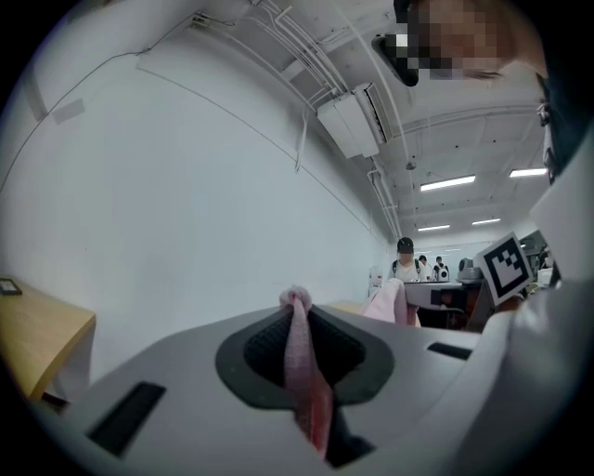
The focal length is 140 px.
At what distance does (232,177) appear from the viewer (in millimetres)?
758

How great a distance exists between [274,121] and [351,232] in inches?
64.56

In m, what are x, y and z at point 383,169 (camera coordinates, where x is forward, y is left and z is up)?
(2.019, -1.453, 1.139)

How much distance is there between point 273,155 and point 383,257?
3758mm

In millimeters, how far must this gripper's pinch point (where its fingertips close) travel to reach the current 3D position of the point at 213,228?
729

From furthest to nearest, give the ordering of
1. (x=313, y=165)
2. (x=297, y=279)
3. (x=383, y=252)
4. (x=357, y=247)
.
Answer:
1. (x=383, y=252)
2. (x=357, y=247)
3. (x=313, y=165)
4. (x=297, y=279)

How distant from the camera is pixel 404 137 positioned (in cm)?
128.9

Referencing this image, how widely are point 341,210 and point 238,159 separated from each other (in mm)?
1353

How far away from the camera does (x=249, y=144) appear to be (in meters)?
0.841

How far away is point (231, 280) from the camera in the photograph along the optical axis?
720mm

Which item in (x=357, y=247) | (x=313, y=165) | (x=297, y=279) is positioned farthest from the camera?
(x=357, y=247)

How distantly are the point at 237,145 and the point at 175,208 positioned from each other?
0.553m

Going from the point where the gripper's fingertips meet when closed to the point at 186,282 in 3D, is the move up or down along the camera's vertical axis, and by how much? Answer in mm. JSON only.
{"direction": "down", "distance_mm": 163}

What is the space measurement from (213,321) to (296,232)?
82.3 centimetres

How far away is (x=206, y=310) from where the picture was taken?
59.7 cm

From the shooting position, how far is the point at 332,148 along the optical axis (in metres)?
1.820

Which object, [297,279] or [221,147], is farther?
[297,279]

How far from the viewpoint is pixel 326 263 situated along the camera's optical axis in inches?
54.82

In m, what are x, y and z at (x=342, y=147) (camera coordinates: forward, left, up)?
(1.595, -0.574, 1.165)

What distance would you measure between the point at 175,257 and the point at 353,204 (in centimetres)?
218.9

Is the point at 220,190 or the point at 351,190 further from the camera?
the point at 351,190

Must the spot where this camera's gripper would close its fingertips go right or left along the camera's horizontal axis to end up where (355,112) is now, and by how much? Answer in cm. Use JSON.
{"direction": "right", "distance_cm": 59.9}

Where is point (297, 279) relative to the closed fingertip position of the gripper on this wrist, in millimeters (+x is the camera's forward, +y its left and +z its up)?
(975, 11, -284)

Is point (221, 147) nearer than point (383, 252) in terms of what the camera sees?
Yes

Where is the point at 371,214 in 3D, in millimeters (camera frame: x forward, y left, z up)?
(2849, -1623, 498)

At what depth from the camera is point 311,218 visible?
1281 millimetres

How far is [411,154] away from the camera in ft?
6.624
